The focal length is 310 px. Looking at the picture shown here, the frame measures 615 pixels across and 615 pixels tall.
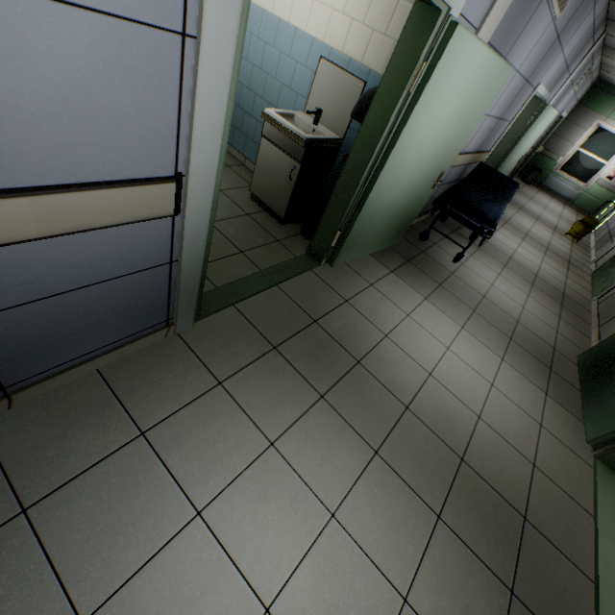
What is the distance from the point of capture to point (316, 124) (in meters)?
3.20

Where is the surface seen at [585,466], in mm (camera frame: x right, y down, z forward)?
(2362, 1351, 2611)

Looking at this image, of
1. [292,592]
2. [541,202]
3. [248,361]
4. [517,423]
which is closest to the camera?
[292,592]

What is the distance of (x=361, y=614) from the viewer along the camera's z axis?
1.45m

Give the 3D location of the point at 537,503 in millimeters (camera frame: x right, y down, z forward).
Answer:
(1646, 1399, 2199)

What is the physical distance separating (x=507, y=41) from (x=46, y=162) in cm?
391

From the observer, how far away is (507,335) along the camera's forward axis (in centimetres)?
362

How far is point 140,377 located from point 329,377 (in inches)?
49.5

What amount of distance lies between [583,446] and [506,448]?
98 centimetres

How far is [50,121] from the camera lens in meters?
0.91

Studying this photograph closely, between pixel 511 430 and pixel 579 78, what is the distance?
934 centimetres

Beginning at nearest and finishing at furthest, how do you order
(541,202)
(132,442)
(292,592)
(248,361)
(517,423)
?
1. (292,592)
2. (132,442)
3. (248,361)
4. (517,423)
5. (541,202)

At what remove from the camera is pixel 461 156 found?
4.22m

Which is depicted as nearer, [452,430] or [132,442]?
[132,442]

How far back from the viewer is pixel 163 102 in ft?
3.61

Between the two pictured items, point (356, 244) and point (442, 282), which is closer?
point (356, 244)

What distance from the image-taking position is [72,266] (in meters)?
1.27

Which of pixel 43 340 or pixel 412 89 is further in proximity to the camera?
pixel 412 89

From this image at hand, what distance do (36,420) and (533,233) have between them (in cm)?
892

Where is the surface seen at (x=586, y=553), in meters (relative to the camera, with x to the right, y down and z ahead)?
(1.87, 1.65, 2.06)

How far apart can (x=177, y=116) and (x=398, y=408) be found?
224 centimetres

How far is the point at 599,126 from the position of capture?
34.0 ft

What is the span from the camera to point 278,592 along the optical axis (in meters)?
1.40
